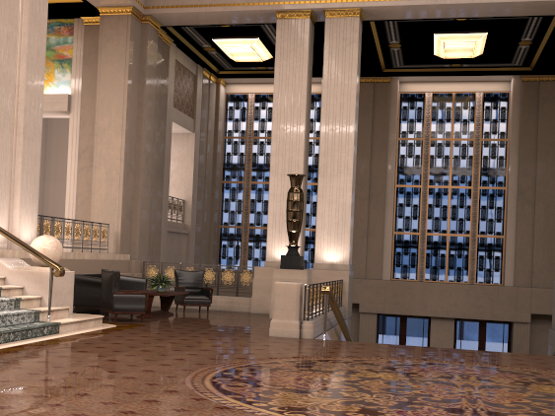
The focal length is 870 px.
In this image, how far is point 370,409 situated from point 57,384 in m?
2.58

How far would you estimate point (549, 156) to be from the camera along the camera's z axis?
2394 centimetres

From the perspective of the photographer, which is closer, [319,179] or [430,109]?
[319,179]

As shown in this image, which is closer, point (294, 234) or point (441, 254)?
point (294, 234)

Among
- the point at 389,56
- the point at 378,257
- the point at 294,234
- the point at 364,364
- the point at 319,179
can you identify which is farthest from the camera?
the point at 378,257

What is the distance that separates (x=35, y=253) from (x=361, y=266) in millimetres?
14200

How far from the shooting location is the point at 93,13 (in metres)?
18.9

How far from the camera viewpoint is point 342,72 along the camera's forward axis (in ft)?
59.8

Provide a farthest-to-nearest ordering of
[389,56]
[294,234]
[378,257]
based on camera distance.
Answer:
[378,257] > [389,56] > [294,234]

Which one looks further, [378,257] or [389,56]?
[378,257]

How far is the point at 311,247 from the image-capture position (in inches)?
1005

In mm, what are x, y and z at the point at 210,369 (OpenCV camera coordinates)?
(-679, 1640, 8760)

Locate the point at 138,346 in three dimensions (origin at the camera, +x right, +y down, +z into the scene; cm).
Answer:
(-169, 168, 1040)

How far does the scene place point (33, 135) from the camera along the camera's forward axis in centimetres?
1394

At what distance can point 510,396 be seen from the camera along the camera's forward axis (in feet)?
26.5

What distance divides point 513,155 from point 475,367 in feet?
48.5

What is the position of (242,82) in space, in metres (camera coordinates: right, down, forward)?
(-1.04, -3.74, 26.06)

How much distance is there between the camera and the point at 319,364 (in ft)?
31.9

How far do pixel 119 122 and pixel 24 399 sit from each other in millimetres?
12469

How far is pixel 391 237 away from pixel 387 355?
13.7 meters

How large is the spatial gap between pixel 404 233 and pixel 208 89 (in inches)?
272

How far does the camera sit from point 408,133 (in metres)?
25.3

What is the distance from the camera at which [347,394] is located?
759 cm
